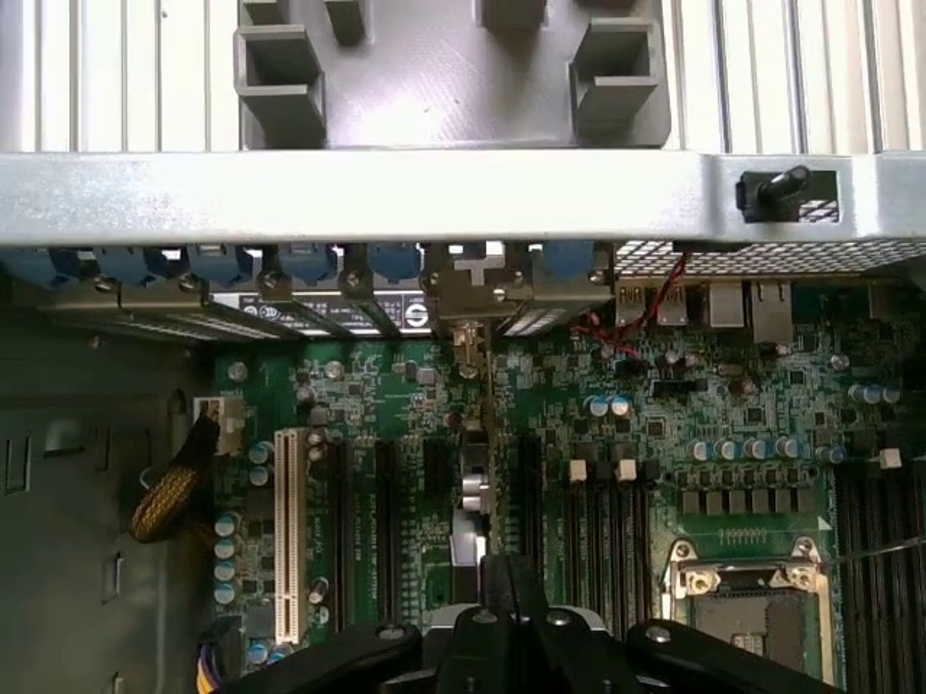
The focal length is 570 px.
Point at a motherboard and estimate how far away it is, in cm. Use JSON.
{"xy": [660, 469], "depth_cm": 23.4}
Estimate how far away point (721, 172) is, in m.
0.105
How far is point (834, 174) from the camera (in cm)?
10.7
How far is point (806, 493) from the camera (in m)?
0.250
